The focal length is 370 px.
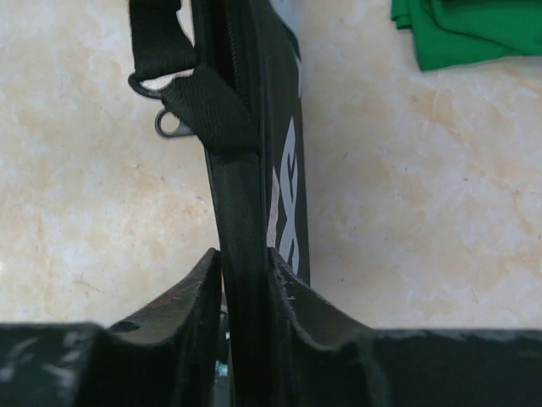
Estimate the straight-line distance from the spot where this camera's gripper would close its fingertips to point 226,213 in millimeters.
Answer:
30

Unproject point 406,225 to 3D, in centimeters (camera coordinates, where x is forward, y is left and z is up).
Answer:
(33.8, -12.3, -2.0)

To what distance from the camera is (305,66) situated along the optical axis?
0.346m

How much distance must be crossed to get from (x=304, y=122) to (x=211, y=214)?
0.121 meters

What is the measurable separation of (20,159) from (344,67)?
12.67 inches

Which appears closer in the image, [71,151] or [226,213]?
[226,213]

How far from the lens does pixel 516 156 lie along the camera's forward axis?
13.45 inches

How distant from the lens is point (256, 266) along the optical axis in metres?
0.125

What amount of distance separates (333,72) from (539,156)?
202 mm

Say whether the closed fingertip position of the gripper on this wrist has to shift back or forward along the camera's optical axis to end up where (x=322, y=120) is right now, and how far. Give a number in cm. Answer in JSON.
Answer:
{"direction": "forward", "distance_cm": 19.5}

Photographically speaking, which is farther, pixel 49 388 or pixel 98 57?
pixel 98 57

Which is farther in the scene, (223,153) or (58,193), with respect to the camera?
(58,193)

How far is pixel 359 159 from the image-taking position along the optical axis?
0.341m

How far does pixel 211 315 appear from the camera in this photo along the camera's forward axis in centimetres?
10.5

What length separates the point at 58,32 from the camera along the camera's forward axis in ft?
1.141

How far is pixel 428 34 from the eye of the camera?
1.095 ft

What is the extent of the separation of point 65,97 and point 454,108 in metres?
0.368

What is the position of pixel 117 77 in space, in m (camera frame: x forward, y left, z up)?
(0.345, 0.148, 0.121)

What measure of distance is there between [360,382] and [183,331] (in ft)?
0.139

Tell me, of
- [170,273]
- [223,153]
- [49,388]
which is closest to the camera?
[49,388]

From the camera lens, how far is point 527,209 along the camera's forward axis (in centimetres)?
33.9

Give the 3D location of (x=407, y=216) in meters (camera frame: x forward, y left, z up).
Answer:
(0.338, -0.124, -0.012)

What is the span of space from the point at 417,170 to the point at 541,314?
168 millimetres

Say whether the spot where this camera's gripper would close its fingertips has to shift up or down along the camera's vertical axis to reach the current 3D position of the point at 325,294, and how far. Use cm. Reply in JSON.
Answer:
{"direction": "down", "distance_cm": 6.1}

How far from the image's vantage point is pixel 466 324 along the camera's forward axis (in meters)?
0.332

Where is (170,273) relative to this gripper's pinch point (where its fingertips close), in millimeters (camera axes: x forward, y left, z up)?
(186, 82, -43)

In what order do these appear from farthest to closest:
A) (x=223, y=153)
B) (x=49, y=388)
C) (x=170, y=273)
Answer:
(x=170, y=273), (x=223, y=153), (x=49, y=388)
